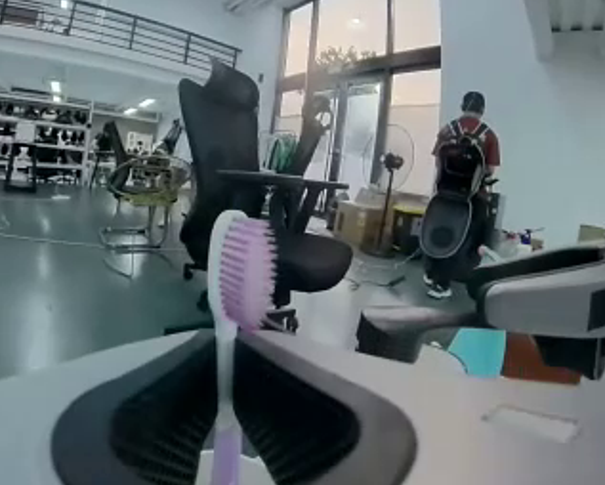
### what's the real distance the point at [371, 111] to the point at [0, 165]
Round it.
6.1 metres.

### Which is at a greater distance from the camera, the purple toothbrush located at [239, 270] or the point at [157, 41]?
The point at [157, 41].

